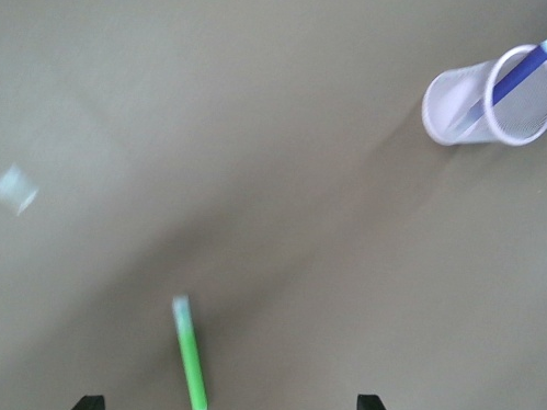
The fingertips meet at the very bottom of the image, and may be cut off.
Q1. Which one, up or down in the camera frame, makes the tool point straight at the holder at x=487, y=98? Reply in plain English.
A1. Pointing the TCP at the holder at x=487, y=98 means moving it in the image up.

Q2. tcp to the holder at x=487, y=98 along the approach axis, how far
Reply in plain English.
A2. The holder at x=487, y=98 lies ahead of the gripper tips, along the gripper axis, by 9.5 inches.

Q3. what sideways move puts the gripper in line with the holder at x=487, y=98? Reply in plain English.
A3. The off-center distance of the holder at x=487, y=98 from the gripper centerline is 8.7 inches right.

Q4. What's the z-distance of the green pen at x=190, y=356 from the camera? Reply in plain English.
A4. The z-distance from the camera to the green pen at x=190, y=356 is 17.1 inches.

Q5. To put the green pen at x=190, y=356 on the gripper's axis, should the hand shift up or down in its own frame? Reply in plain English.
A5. For pointing at the green pen at x=190, y=356, the required vertical shift in the end effector's frame is down.

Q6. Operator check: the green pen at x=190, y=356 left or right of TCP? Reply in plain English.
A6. Aligning the TCP with the green pen at x=190, y=356 requires a shift to the left.

